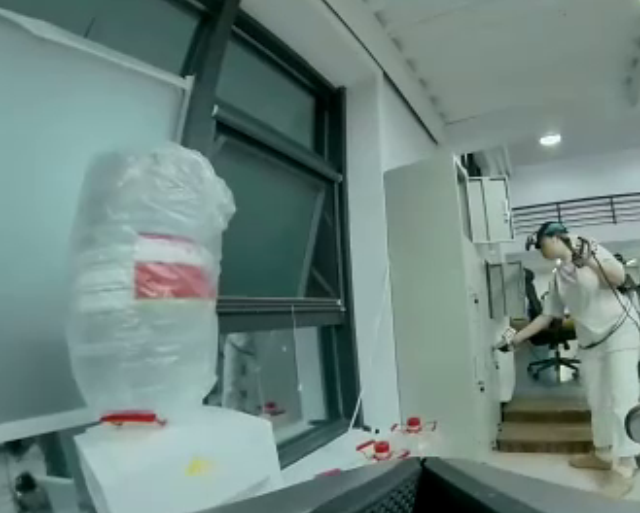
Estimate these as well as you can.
(1) how far the surface at (339, 113) from the surface at (349, 257)
a. 4.89 meters
b. 2.27 meters
c. 1.06 meters
Solution: c
(2) how far the surface at (329, 208) from the surface at (263, 405)
a. 0.78 meters
b. 1.23 meters
Solution: b
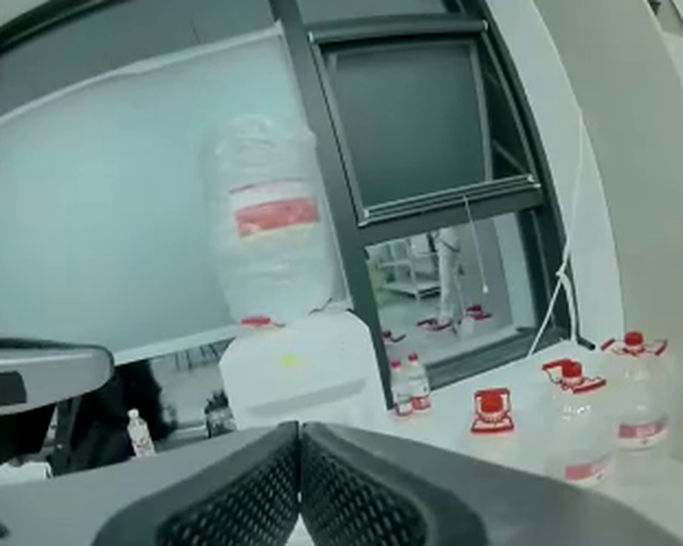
(3) how far the surface at (424, 139) from the surface at (473, 51)
a. 0.58 meters
b. 0.29 meters
Solution: a
(4) how far the surface at (339, 33) from the surface at (381, 312)
a. 2.75 meters
b. 1.25 meters
c. 0.26 meters
d. 0.57 meters
Solution: b
